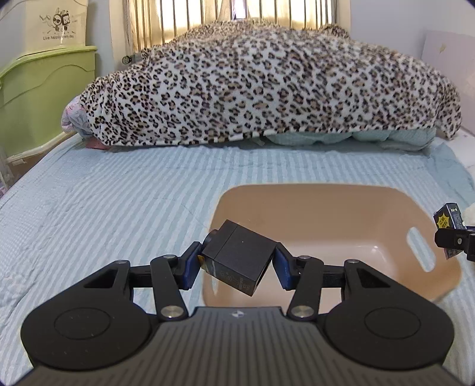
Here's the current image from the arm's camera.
Question: I'm about to grab the black box at pixel <238, 255>. How wide is it?
A) 3.7 centimetres B) 5.3 centimetres
Answer: A

Question: Quick one: depth of the striped blue sheet at pixel <85, 209>?
A) 72.9 centimetres B) 42.2 centimetres C) 126.1 centimetres D) 24.4 centimetres
Answer: B

Question: For my depth test, please say which of the black box at pixel <238, 255> and the leopard-print blanket at pixel <236, 81> is the farther object.
A) the leopard-print blanket B) the black box
Answer: A

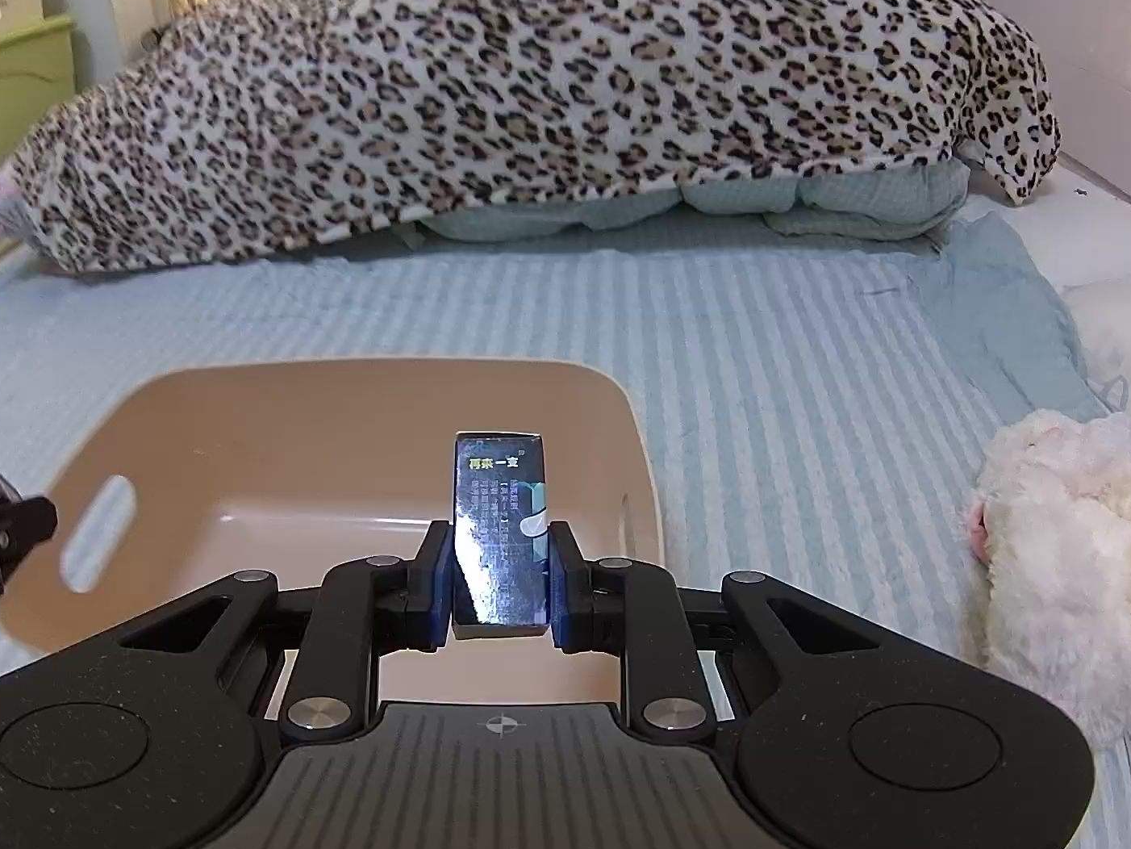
Question: I'm about to grab the shiny dark printed box at pixel <502, 518>. How wide is it?
Answer: 1.9 centimetres

Question: Quick one: depth of the striped bed sheet at pixel <815, 431>?
A) 76.0 centimetres B) 146.6 centimetres C) 39.5 centimetres
Answer: C

